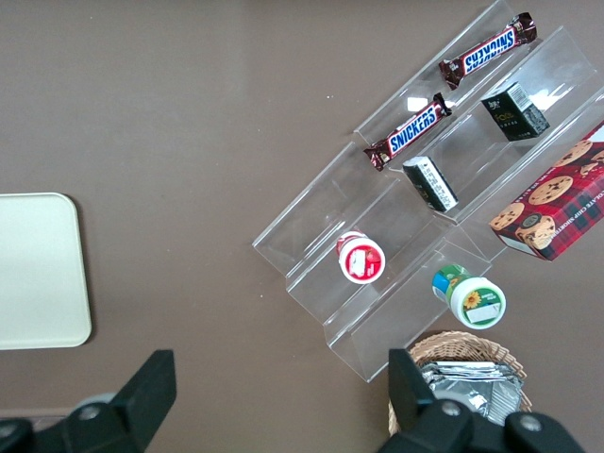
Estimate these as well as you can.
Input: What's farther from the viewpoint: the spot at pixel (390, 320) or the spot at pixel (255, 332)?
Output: That would be the spot at pixel (255, 332).
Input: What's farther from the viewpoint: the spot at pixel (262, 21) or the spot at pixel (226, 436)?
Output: That would be the spot at pixel (226, 436).
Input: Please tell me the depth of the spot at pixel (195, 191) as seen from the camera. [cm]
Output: I'd say 58.6 centimetres.
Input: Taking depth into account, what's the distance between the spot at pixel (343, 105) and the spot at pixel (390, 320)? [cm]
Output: Around 32.9 centimetres.
